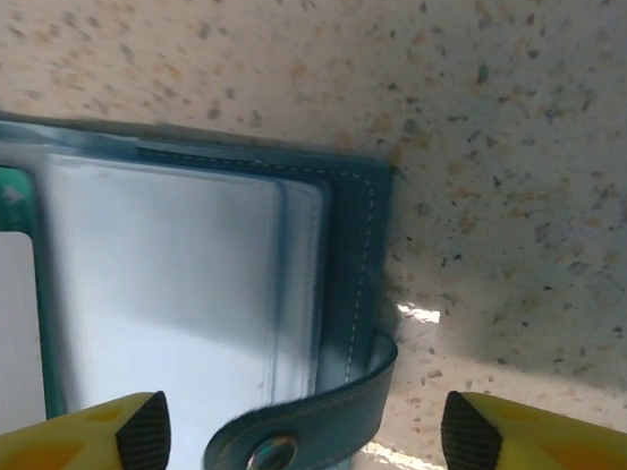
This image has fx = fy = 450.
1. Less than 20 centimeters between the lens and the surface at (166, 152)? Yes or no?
yes
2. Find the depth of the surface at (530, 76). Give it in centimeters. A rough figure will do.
approx. 8 centimeters
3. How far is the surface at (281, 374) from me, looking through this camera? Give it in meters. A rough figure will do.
approx. 0.11 meters
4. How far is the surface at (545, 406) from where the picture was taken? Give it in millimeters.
approx. 106 millimeters
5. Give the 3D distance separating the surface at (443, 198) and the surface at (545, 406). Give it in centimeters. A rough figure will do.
approx. 6 centimeters
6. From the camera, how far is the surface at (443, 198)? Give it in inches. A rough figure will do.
approx. 4 inches
